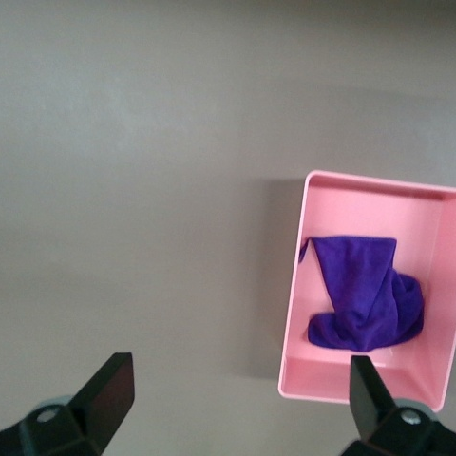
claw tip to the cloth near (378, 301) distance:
0.447 m
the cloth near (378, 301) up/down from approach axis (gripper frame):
0.099 m down
